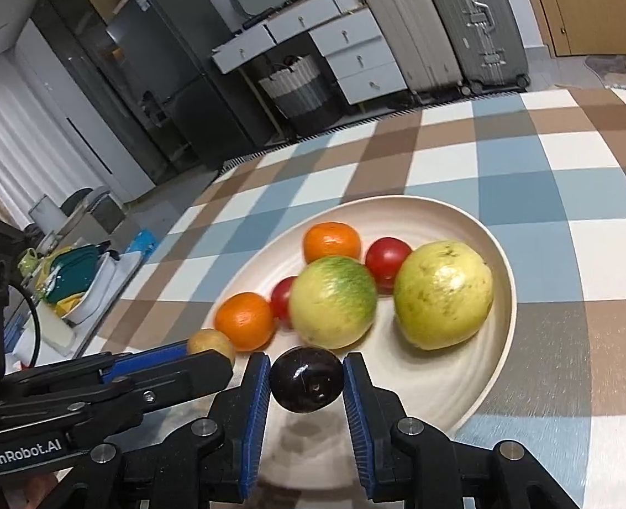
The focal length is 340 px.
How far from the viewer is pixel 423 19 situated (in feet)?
4.10

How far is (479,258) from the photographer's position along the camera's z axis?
0.14m

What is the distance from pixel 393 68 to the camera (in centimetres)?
151.1

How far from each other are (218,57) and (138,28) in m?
0.65

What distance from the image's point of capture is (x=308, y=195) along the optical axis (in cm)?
36.4

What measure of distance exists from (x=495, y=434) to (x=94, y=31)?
3.05 m

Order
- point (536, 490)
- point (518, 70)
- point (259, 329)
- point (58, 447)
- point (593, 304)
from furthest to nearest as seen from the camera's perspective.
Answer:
point (518, 70) → point (259, 329) → point (593, 304) → point (58, 447) → point (536, 490)

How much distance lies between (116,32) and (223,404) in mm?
2604

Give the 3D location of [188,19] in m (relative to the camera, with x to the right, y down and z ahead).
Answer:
(-0.782, -1.545, 1.701)

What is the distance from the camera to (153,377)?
4.71 inches

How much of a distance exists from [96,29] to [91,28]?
0.06 meters

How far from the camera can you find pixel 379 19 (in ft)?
4.36

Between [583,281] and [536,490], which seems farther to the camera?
[583,281]

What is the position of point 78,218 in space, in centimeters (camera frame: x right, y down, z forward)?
(-100.3, -17.7, 120.4)

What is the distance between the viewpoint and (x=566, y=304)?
14.3 cm

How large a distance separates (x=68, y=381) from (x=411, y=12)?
68.59 inches

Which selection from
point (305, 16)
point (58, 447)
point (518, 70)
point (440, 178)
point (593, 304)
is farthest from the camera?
point (305, 16)

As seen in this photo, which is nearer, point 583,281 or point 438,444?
point 438,444

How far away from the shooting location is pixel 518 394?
12.6 centimetres

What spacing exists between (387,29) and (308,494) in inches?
69.35

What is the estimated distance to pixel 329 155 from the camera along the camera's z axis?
0.42m

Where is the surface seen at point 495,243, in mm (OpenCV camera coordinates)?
(96, -7, 160)
